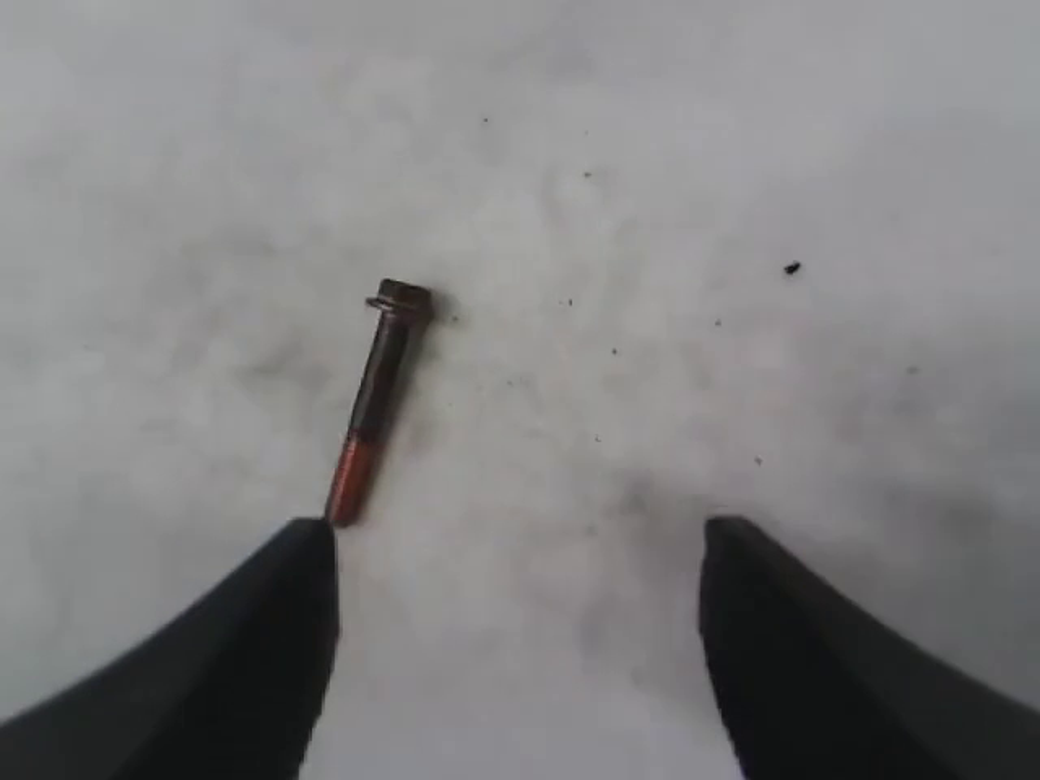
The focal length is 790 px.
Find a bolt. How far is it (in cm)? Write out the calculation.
Pixel: (407, 304)
Edges: (356, 518), (405, 282)
Apparent size = √((405 − 356)² + (518 − 282)²) = 241 px
Real size ≈ 7.3 cm
Distance = focal length × real size / apparent size = 790 × 7.3 / 241 = 23.9 cm
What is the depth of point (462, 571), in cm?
23.0
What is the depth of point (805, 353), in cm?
21.2
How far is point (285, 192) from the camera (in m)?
0.266
